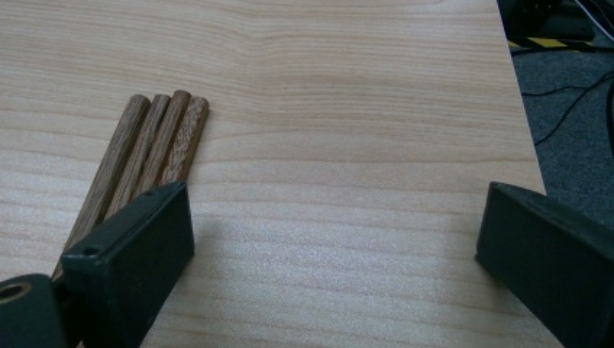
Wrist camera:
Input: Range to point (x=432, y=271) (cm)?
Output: 9.5 centimetres
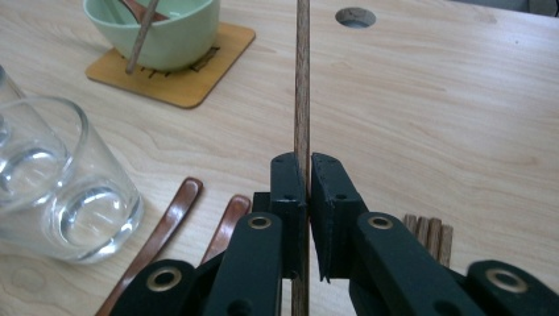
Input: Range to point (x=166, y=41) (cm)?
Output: 24.3 centimetres
